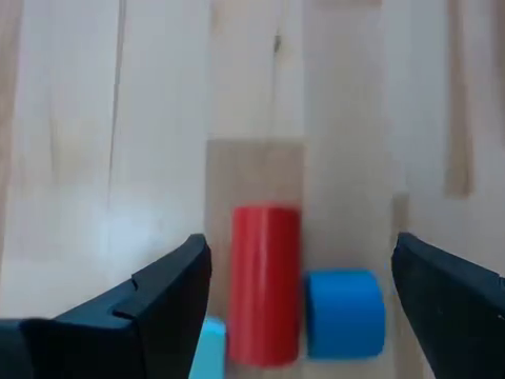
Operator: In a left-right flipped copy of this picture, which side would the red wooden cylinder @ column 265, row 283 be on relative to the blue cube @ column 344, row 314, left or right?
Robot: right
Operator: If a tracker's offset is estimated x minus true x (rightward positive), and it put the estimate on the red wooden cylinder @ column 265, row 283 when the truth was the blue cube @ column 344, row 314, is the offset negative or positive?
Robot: negative
